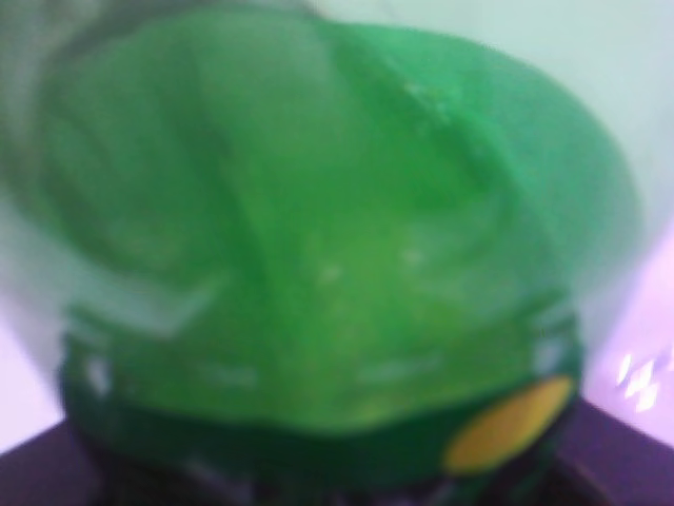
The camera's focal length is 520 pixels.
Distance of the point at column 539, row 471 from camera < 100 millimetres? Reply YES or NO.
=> YES.
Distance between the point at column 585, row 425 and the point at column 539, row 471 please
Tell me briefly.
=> Close to 14 millimetres.
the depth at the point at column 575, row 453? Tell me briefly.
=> Roughly 64 millimetres from the viewpoint.
